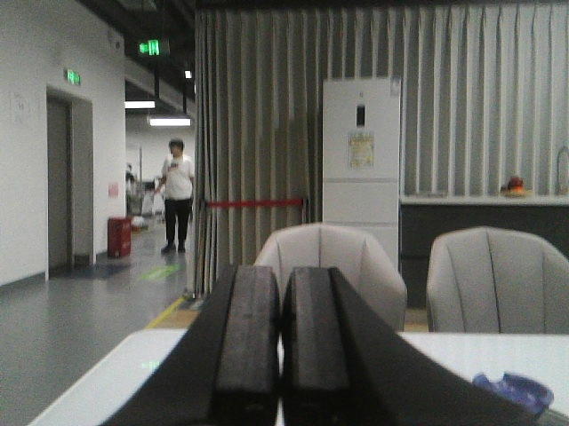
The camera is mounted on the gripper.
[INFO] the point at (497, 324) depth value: 1305 mm
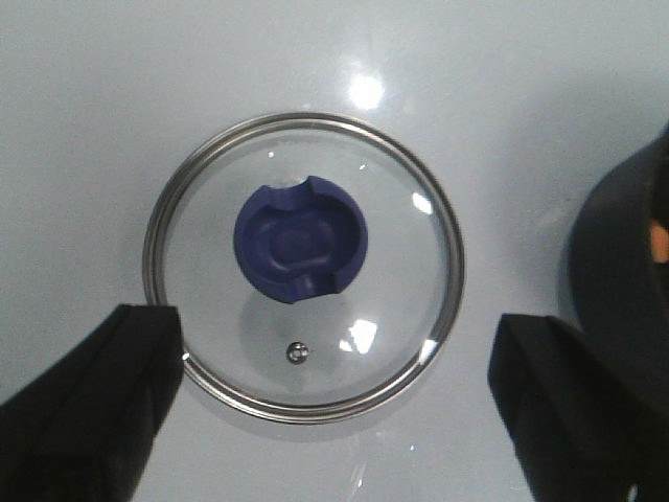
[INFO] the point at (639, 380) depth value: 77 mm
